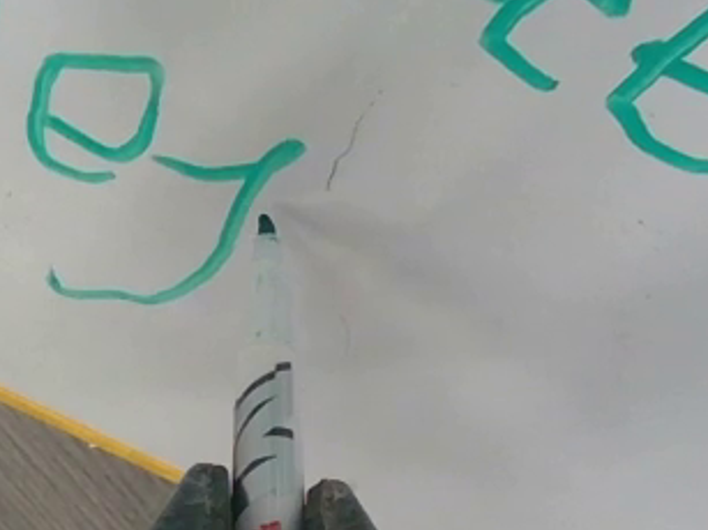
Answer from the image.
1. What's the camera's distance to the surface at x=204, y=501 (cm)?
12.7cm
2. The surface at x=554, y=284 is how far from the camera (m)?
0.182m
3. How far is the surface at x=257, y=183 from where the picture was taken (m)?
0.181m
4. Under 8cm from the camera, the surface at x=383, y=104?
no
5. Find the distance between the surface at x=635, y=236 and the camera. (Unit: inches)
6.7in
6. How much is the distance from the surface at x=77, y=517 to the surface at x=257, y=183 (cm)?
16.2cm
